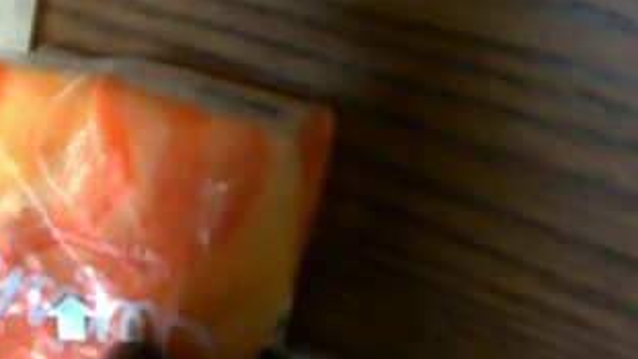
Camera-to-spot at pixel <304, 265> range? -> 0.11 m
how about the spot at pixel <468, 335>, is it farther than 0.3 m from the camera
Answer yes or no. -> no
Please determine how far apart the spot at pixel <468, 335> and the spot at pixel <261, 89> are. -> 0.05 m
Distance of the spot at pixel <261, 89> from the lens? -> 0.10 m
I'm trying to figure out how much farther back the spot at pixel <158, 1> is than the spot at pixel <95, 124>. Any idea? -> 0.02 m
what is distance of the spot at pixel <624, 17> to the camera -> 0.09 m
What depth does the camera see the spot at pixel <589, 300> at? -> 0.10 m
